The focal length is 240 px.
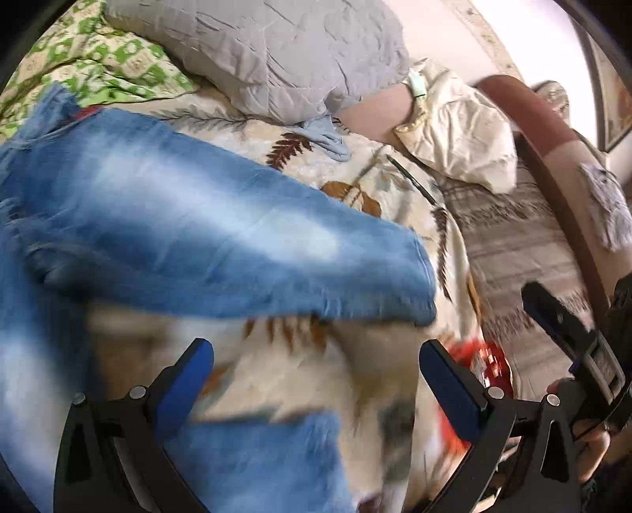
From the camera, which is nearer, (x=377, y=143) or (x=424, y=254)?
(x=424, y=254)

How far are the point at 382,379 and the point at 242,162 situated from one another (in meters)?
0.256

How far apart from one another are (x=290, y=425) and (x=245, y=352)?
0.219 ft

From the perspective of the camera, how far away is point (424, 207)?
45.0 cm

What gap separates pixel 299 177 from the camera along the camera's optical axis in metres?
0.292

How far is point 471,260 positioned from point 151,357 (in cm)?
56.5

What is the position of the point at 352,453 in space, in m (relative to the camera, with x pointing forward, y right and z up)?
(0.173, 0.034, -0.165)

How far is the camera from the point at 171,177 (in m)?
0.174

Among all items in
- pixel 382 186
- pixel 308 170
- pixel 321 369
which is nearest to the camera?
pixel 321 369

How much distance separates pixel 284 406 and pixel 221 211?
172 mm

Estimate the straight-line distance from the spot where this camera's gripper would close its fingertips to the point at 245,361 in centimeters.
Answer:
7.6

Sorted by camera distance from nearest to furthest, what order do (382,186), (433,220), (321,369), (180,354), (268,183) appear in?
(180,354)
(321,369)
(268,183)
(382,186)
(433,220)

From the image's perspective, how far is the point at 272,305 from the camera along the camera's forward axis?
0.176 metres

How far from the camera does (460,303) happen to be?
362 mm

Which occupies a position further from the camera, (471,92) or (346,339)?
(471,92)

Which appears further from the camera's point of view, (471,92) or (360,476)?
(471,92)

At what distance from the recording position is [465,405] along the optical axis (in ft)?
0.211

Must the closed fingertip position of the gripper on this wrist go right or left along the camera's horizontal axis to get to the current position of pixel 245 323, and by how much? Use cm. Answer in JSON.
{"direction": "left", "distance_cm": 5.5}

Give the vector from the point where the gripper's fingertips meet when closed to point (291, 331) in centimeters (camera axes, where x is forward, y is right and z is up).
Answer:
(7.1, -1.9, -1.6)

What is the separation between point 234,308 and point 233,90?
0.294 m

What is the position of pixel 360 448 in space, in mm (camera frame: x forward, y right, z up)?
(177, 42, -163)

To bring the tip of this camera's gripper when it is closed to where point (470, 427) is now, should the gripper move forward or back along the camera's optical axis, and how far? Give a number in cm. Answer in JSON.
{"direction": "back", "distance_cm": 7.3}

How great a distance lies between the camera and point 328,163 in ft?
1.095

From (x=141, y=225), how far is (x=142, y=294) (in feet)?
0.174

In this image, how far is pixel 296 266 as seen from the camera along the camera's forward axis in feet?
0.714

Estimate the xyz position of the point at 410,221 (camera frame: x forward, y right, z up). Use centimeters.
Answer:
(39.0, 16.5, 8.6)

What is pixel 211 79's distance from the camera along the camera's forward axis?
0.810 feet
